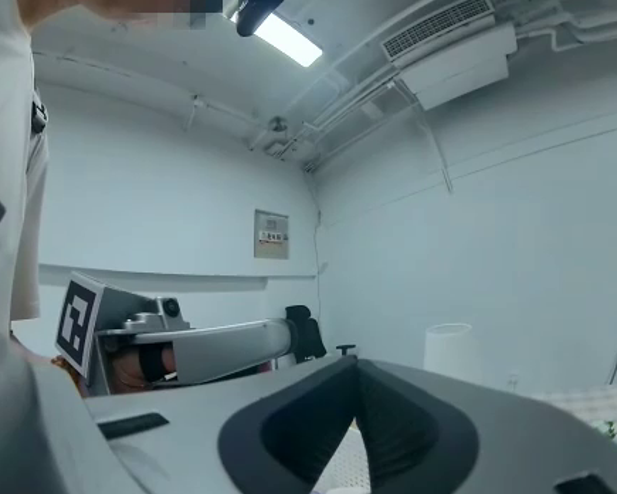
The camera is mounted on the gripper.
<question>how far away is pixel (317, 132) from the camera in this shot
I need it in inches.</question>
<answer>92.0 inches</answer>
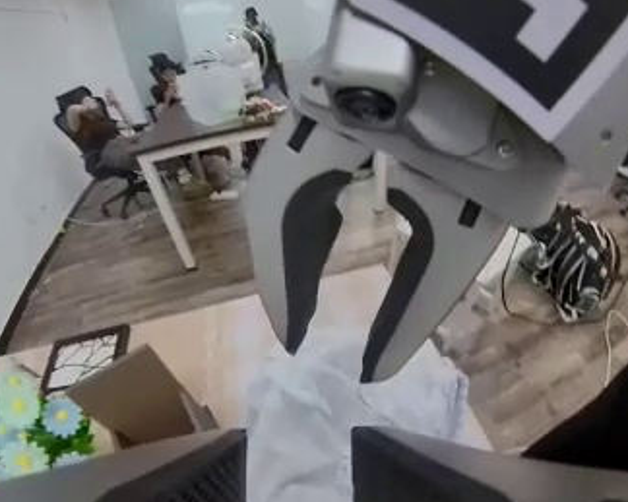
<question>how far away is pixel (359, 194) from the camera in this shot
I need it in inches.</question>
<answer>87.0 inches</answer>
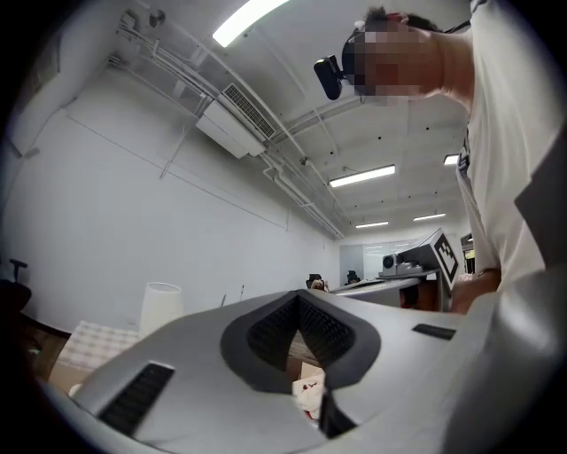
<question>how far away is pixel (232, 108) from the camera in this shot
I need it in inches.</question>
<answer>48.1 inches</answer>
